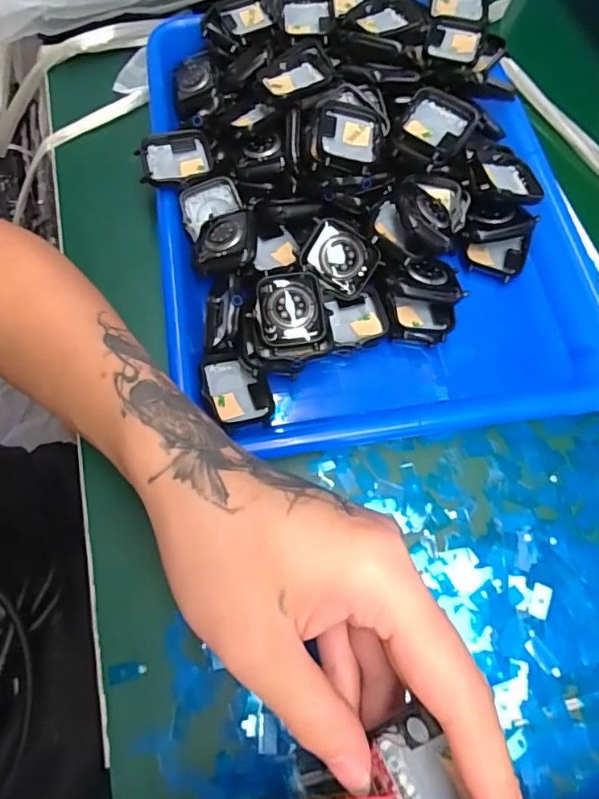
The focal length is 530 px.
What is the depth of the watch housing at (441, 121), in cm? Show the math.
Edges: (451, 94), (416, 164)
Real size ≈ 4.7 cm
Size in the image = √((451 − 416)² + (164 − 94)²) = 78 px
Distance = focal length × real size ÷ size in the image = 530 × 4.7 ÷ 78 = 31.9 cm
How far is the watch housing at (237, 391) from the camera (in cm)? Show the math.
Edges: (203, 391), (271, 391)
Real size ≈ 3.9 cm
Size in the image = 271 − 203 = 68 px
Distance = focal length × real size ÷ size in the image = 530 × 3.9 ÷ 68 = 30.4 cm
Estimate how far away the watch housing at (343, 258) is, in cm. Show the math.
Edges: (308, 240), (370, 276)
Real size ≈ 4.1 cm
Size in the image = √((370 − 308)² + (276 − 240)²) = 72 px
Distance = focal length × real size ÷ size in the image = 530 × 4.1 ÷ 72 = 30.2 cm
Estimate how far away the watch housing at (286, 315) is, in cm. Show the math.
Edges: (291, 273), (291, 367)
Real size ≈ 5.2 cm
Size in the image = 367 − 273 = 94 px
Distance = focal length × real size ÷ size in the image = 530 × 5.2 ÷ 94 = 29.3 cm
